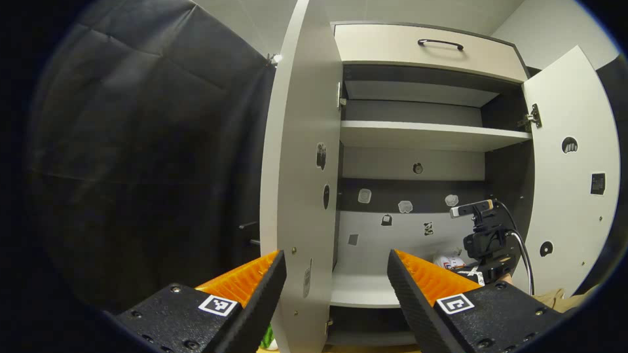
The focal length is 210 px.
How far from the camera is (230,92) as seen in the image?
28.35 inches

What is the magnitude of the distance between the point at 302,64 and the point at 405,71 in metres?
0.338

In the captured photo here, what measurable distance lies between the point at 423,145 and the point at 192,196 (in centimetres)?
70.8

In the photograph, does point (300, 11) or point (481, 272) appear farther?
point (481, 272)

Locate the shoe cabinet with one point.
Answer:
[427,46]

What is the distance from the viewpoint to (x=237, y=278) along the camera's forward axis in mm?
102

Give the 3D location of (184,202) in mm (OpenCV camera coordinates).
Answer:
(-409, 98, 566)

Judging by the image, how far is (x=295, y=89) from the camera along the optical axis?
0.159m

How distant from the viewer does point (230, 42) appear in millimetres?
669

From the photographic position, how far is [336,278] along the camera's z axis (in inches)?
20.72

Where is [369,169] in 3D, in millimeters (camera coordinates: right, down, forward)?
(157, -20, 583)

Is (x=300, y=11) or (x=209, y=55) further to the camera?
(x=209, y=55)

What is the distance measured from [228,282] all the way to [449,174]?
624mm

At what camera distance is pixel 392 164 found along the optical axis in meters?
0.566

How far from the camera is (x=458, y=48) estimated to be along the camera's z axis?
1.021ft

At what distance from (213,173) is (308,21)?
2.046 feet

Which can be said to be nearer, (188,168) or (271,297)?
(271,297)

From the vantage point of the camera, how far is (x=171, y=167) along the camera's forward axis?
528mm
